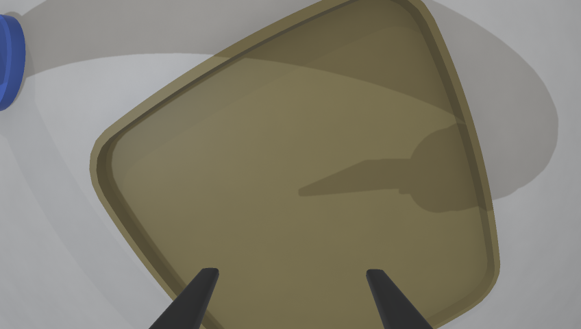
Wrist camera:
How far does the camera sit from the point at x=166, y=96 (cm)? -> About 15.9 cm.
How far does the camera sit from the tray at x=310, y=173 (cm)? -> About 18.7 cm.
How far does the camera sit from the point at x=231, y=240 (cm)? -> About 19.9 cm.
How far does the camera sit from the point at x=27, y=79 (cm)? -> About 16.5 cm.
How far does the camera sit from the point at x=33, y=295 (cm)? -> About 22.4 cm.
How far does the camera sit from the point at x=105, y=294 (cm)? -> About 21.8 cm.
